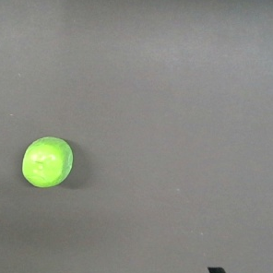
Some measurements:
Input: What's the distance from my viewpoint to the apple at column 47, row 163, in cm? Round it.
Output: Depth: 50 centimetres.
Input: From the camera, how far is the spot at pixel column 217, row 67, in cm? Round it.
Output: I'd estimate 56 centimetres.
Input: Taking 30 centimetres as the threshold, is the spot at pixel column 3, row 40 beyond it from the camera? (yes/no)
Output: yes
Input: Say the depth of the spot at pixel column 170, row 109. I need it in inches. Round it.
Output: Its depth is about 22 inches.
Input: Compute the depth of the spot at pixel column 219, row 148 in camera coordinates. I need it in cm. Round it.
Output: I'd estimate 58 centimetres.
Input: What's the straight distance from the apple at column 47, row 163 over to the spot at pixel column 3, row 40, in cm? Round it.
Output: Somewhere around 20 centimetres.
